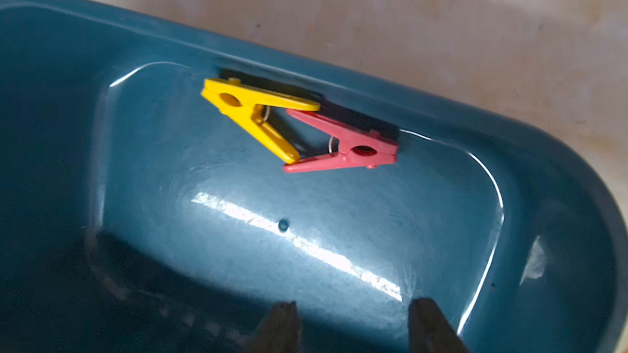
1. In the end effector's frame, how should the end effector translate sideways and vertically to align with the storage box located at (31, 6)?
Move 10.5 centimeters left and 7.7 centimeters up.
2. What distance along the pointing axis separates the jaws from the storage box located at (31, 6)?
5.1 centimeters or so.
